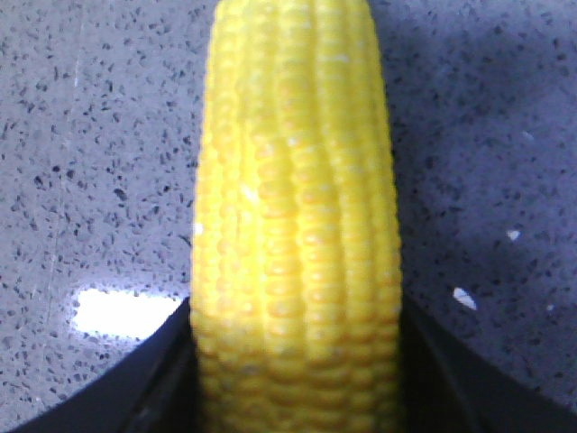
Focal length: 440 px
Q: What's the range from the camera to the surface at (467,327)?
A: 5.1in
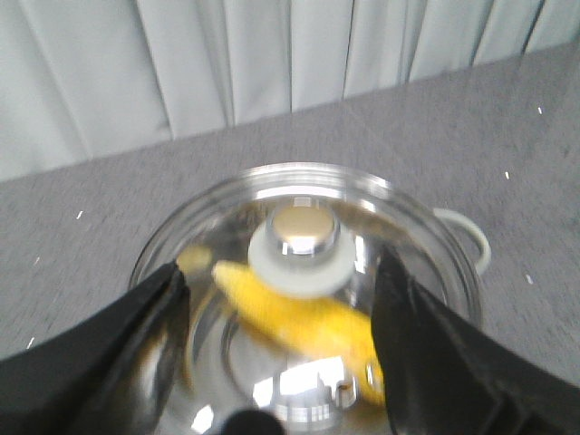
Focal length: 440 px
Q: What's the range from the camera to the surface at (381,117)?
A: 27.3in
